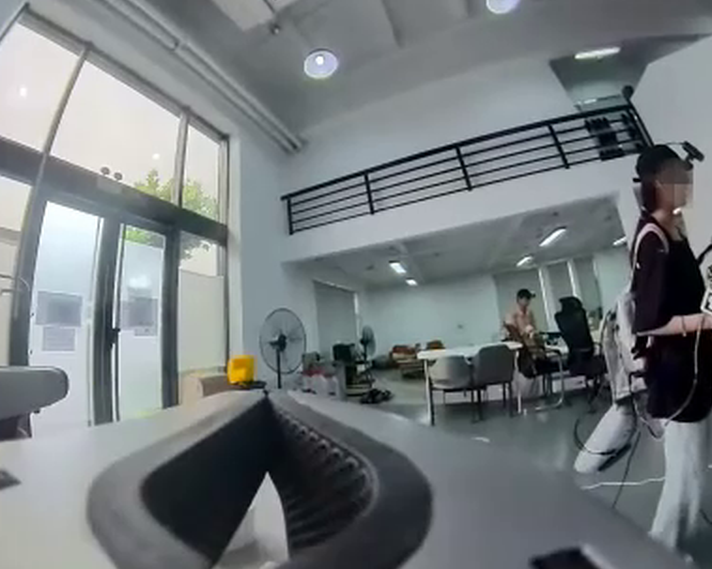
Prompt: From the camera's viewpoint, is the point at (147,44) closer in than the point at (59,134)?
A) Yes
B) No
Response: B

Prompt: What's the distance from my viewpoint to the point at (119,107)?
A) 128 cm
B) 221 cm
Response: B

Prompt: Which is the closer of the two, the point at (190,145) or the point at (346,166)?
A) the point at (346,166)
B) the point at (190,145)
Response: B

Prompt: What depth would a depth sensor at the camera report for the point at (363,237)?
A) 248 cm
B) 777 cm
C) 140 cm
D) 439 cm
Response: D

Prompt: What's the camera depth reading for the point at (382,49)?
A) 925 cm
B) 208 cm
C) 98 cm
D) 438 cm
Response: D

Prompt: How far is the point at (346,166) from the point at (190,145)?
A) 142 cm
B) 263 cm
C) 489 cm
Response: B

